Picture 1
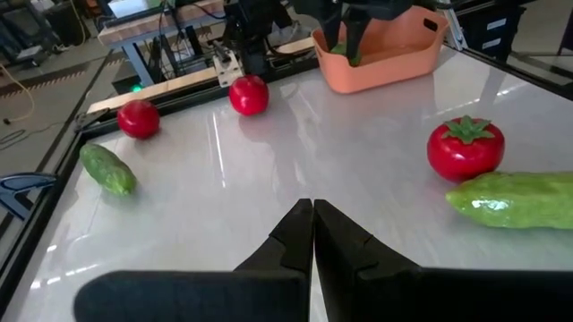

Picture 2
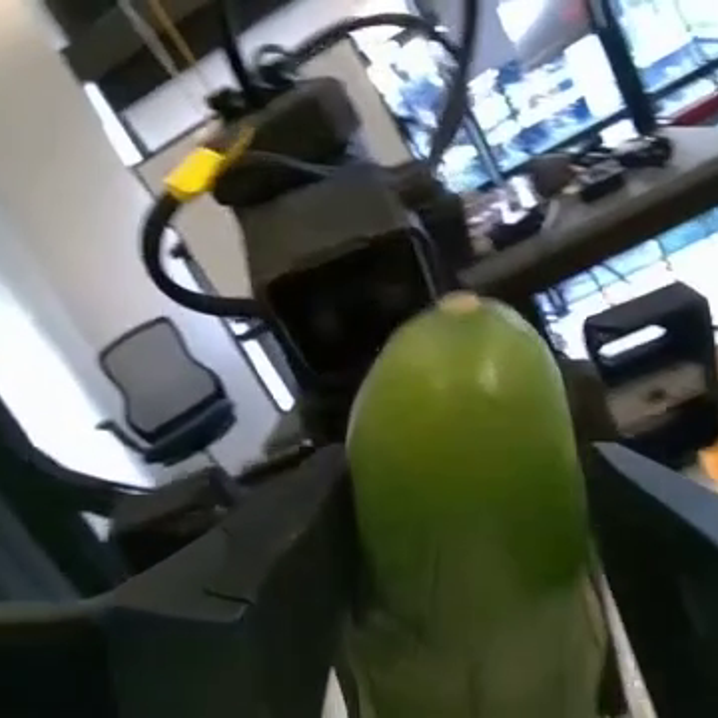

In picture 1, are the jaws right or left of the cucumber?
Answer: right
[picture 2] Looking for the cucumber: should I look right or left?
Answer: right
